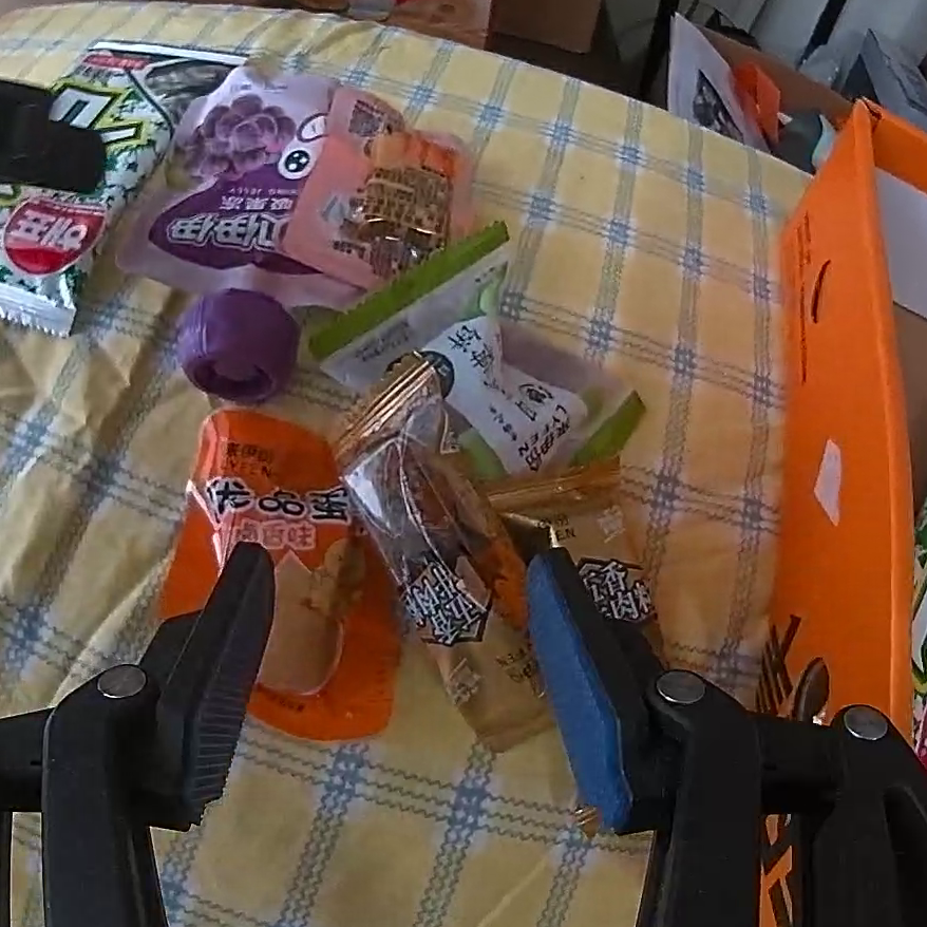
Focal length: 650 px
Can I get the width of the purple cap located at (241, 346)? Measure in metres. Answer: Best guess: 0.033m.
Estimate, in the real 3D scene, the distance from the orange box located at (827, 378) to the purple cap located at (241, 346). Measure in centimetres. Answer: The distance is about 15.6cm.
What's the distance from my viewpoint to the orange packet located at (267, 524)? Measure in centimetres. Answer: 14.9cm, roughly.
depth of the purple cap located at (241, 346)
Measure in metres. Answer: 0.158m.
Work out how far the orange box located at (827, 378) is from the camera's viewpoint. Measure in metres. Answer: I'd say 0.149m.
